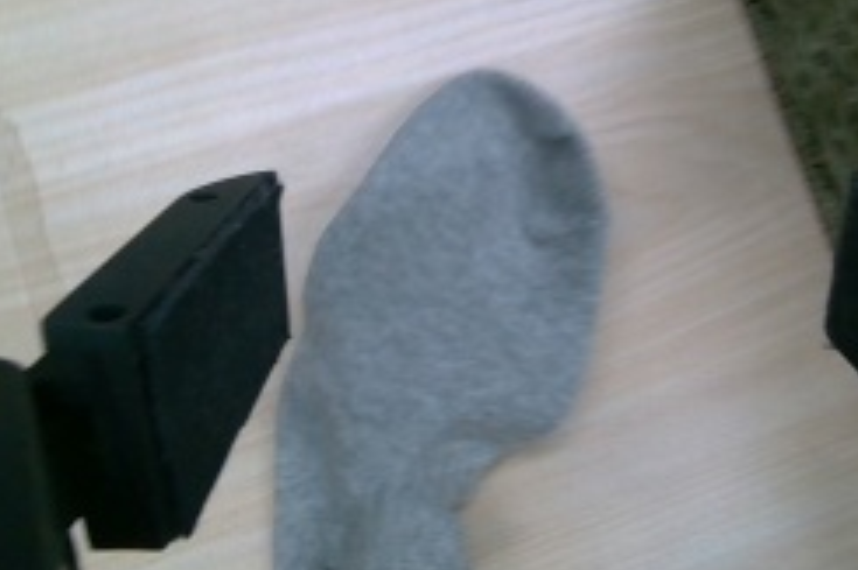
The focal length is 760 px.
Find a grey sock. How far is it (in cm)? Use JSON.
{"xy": [457, 267], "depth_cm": 21.1}
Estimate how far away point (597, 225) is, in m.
0.216
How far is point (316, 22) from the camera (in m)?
0.221
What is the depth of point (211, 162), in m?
0.212
